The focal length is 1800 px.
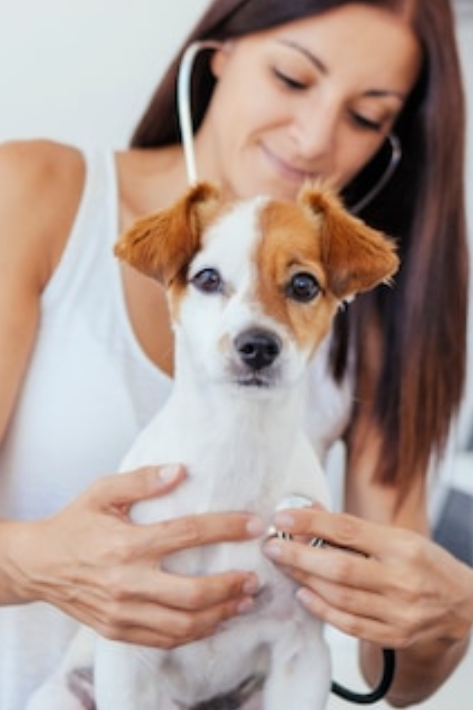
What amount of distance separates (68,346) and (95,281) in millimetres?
57

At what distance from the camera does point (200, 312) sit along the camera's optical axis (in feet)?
3.36

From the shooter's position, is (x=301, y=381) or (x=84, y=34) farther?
(x=84, y=34)

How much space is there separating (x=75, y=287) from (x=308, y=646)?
0.44 meters

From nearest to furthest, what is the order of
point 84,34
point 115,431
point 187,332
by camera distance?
1. point 187,332
2. point 115,431
3. point 84,34

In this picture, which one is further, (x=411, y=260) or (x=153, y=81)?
(x=153, y=81)

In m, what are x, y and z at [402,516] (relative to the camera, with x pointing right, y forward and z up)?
(0.14, 1.52, -0.14)

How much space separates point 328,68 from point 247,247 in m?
0.43

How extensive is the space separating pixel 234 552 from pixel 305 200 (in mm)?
211

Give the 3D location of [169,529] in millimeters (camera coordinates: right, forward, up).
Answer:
(-38, 1037, -100)

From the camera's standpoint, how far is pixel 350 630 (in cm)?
112

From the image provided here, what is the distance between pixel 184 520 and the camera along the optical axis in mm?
1039

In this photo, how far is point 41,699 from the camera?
121 centimetres

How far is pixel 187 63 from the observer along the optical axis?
4.69 ft

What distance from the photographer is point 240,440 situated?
1.06 meters

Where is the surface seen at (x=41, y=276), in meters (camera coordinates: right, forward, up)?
(-0.15, 1.43, 0.06)

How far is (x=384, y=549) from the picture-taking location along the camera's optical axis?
44.8 inches

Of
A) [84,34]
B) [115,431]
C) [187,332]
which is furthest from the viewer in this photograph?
[84,34]

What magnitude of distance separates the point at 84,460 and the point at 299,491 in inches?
14.5

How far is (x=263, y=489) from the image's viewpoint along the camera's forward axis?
3.54ft

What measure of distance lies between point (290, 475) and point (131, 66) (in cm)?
260

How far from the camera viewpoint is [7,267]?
1395 mm

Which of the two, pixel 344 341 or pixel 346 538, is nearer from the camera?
pixel 346 538
